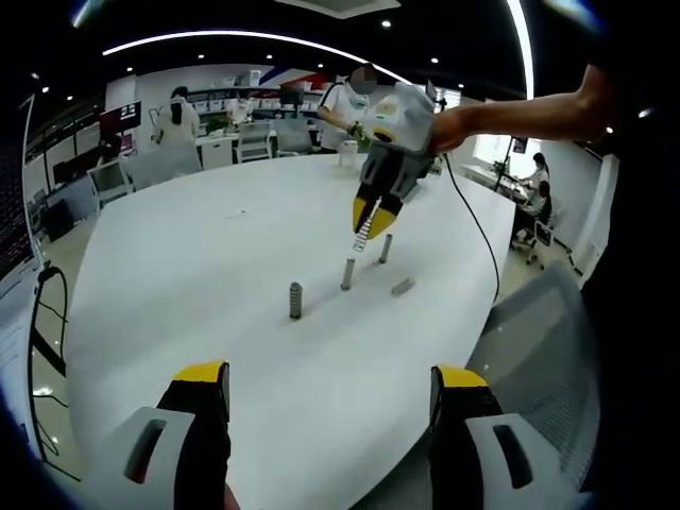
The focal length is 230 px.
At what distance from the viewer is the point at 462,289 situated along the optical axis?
0.389 metres

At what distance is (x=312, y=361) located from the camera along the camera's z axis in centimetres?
25.0

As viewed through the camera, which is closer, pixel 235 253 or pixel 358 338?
pixel 358 338

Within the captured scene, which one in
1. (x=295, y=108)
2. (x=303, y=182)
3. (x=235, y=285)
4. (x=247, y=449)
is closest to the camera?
(x=247, y=449)

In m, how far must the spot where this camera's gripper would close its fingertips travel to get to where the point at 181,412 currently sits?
0.086

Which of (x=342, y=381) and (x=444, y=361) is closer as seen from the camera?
(x=342, y=381)

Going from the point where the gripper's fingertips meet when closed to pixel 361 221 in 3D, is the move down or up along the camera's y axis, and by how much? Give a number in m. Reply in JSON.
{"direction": "up", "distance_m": 0.118}

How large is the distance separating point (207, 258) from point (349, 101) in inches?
62.14

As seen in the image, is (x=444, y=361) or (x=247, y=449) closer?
(x=247, y=449)

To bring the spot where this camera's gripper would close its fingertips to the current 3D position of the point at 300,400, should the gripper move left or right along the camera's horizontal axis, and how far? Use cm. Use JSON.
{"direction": "left", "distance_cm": 4.0}

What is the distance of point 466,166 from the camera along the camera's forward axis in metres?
2.961

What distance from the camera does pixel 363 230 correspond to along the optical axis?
30.1cm

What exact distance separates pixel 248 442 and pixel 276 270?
0.898 feet

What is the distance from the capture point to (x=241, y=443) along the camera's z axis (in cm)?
15.6

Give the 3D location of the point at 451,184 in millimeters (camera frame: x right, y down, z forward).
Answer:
(728, -506, 1203)

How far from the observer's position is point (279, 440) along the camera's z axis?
0.168 meters

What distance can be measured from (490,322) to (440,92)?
6369 millimetres

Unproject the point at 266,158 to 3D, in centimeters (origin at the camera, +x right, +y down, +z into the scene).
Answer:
(-95.7, -149.7, 280.7)

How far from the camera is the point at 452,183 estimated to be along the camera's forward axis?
1.252 m

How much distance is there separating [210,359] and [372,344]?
0.677 feet

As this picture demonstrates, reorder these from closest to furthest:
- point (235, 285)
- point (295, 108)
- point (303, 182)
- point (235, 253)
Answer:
point (235, 285) < point (235, 253) < point (303, 182) < point (295, 108)

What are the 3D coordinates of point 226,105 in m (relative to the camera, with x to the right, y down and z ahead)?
(-2.059, -3.061, 3.138)

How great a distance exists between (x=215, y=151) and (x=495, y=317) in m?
3.111

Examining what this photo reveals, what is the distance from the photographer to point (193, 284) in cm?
32.2

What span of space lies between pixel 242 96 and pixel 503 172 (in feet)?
18.292

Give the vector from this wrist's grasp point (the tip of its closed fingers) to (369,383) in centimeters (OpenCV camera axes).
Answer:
(3.7, 7.7, 11.7)

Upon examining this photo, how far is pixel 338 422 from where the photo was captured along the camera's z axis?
7.55 inches
